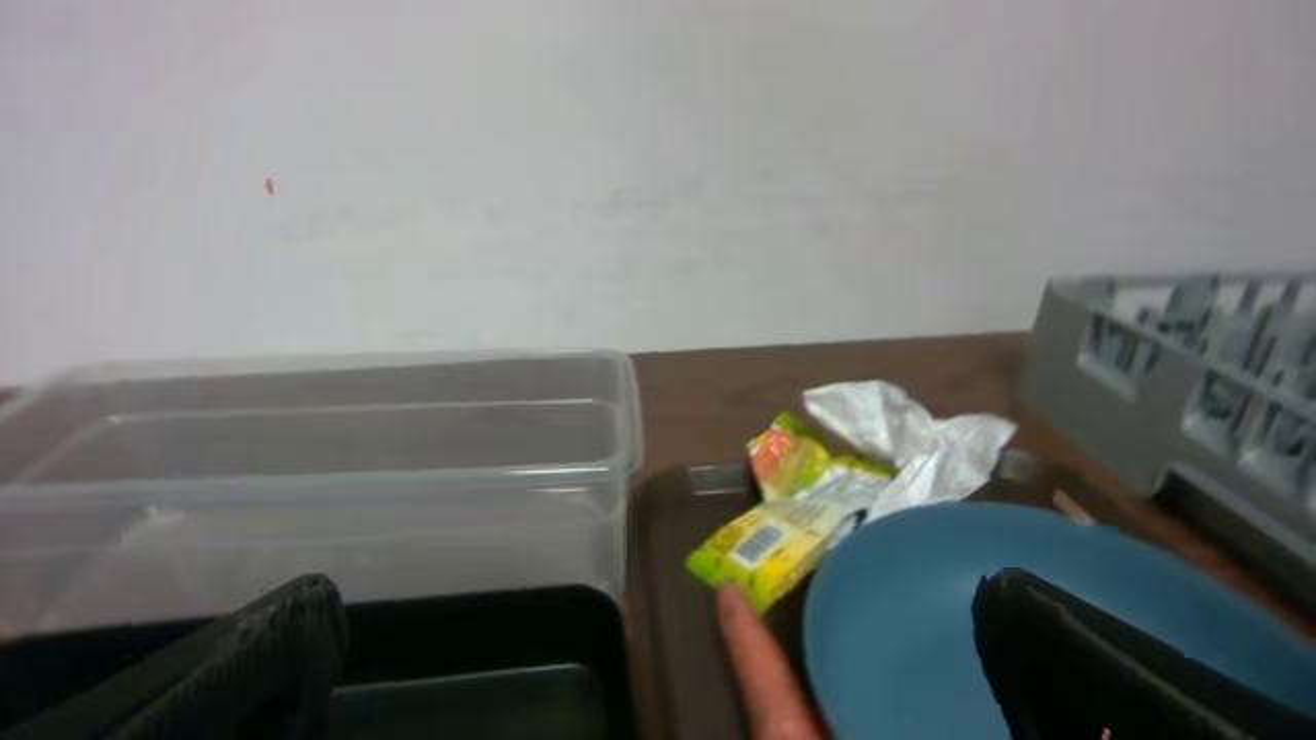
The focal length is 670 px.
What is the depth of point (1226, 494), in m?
0.38
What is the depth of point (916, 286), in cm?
65.7
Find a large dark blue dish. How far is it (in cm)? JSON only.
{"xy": [897, 679], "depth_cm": 30.1}
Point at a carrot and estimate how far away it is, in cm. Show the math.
Pixel: (778, 710)
Opposite edges: (739, 680), (785, 656)
Size in pixels = √((785 − 739)² + (680 − 656)²) = 52 px
Real size ≈ 2.2 cm
Depth = focal length × real size / size in pixels = 670 × 2.2 / 52 = 28.3 cm
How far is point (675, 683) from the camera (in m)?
0.30
